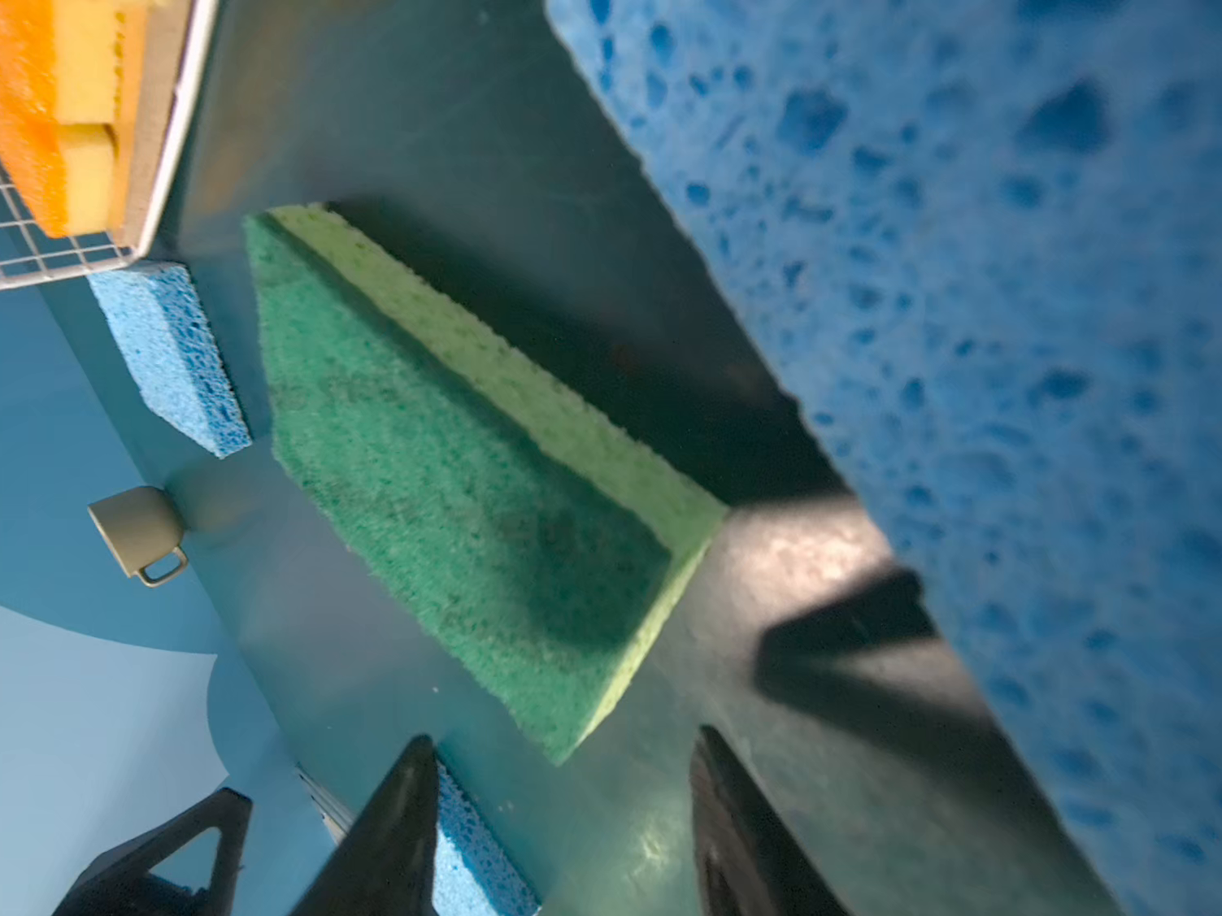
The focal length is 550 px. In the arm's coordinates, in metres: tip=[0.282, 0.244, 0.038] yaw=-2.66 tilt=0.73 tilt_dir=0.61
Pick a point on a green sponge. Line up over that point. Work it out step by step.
Green sponge: pixel (524, 523)
Where the gripper would land: (592, 727)
Error right in the picture ≈ -0.017 m
Error up in the picture ≈ 0.037 m
Picture right, in the arm's axes = (cos(yaw), sin(yaw)) = (cos(-2.66), sin(-2.66)) = (-0.886, -0.463)
Picture up, in the arm's axes = (-sin(yaw), cos(yaw)) = (0.463, -0.886)
Move = error right × picture right + error up × picture up = -0.017 × (-0.886, -0.463) + 0.037 × (0.463, -0.886) = (0.032, -0.025) m
Goal = tip + move = (0.282, 0.244) + (0.032, -0.025) = (0.314, 0.219) m
Distance to move = √(0.032² + (-0.025)²) = 0.041 m
Lined up before moving (within 0.02 m)? 0.041 ≥ 0.02, so no
